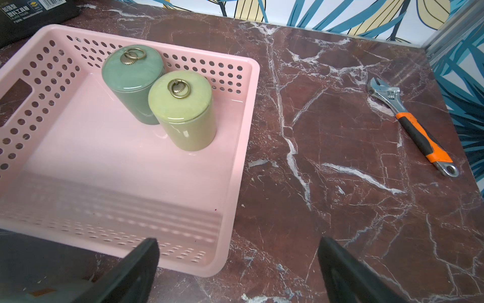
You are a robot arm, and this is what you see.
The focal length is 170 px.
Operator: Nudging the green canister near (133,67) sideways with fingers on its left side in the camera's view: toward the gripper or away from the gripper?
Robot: toward the gripper
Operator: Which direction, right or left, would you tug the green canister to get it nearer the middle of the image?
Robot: right
